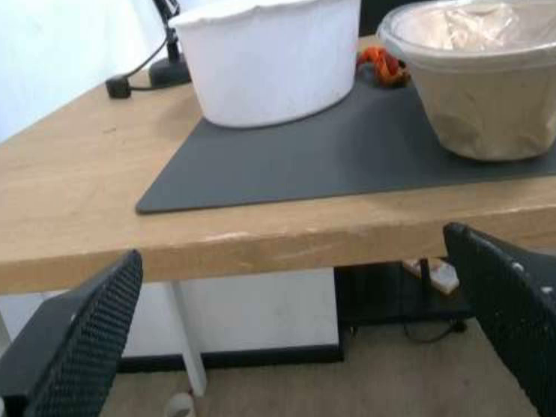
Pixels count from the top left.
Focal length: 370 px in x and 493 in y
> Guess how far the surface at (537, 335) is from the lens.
80 mm
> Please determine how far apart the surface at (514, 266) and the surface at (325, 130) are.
264 mm
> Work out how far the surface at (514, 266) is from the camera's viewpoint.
87 mm
